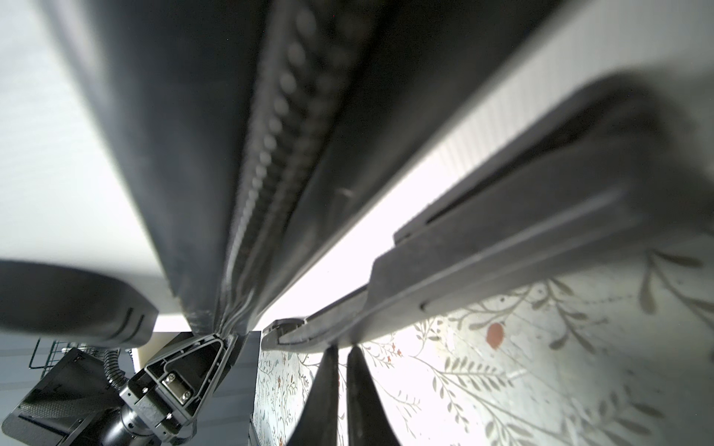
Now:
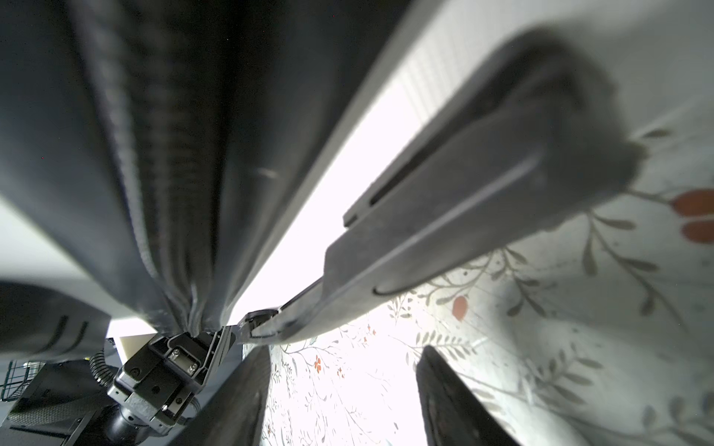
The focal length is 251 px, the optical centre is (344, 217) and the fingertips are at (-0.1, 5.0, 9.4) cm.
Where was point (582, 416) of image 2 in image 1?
out of view
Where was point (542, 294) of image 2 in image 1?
[591, 329]
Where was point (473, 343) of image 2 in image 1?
[510, 375]
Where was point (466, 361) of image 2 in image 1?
[501, 393]
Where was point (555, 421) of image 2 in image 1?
out of view
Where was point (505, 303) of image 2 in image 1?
[547, 334]
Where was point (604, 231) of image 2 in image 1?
[665, 267]
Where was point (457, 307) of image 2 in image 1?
[492, 335]
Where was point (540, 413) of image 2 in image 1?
out of view
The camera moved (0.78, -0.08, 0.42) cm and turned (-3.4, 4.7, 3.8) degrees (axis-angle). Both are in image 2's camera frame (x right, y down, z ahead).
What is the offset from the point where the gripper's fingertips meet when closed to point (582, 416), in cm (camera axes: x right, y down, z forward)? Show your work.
Match in image 1: out of view, so can't triangulate
Depth ≈ 7.6 cm
Right of the camera ≈ 7.3 cm
Down from the camera ≈ 5.7 cm
Offset = (right, down, depth) − fingertips = (7.3, 5.7, 7.6) − (-0.1, 5.0, 9.4) = (7.4, 0.7, -1.8) cm
Would the fingertips close on that exact spot? no
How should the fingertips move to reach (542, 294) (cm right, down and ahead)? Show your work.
Match in image 1: (591, 329)
Lens distortion: small
With the camera's turn undone = (591, 329) rotated by (3.4, -4.7, -3.8) degrees = (554, 290)
Shift in x = 554 − 542 = 12 px
Pixels from centre = 554 − 344 = 210 px
Depth = (focal length × move right − pixels from centre × move ahead) ÷ shift = (251 × 0.78 − 210 × 0.42) ÷ 12 = (195.78 − 88.2) ÷ 12 = 107.58 ÷ 12 = 9.0 cm
Right of the camera ≈ 7.2 cm
Down from the camera ≈ 2.6 cm
Offset = (right, down, depth) − fingertips = (7.2, 2.6, 9.0) − (-0.1, 5.0, 9.4) = (7.3, -2.4, -0.4) cm
Would the fingertips close on that exact spot? no
